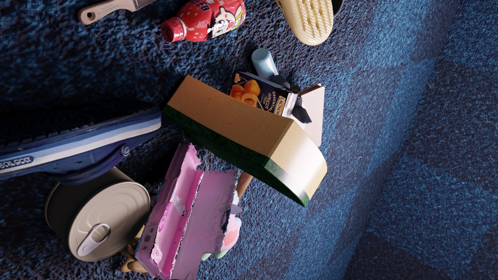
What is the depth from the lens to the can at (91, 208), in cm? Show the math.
Opposite edges: (44, 210), (150, 210)
Real size across the line of sight ≈ 15.5 cm
Size in pixels = 150 - 44 = 106 px
Focal length ≈ 360 px
Distance from the camera = focal length * real size / size in pixels = 360 * 15.5 / 106 = 52.6 cm
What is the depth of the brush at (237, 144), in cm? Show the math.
Opposite edges: (174, 92), (323, 178)
Real size across the line of sight ≈ 28.8 cm
Size in pixels = sqrt((323 - 174)^2 + (178 - 92)^2) = 172 px
Distance from the camera = focal length * real size / size in pixels = 360 * 28.8 / 172 = 60.3 cm
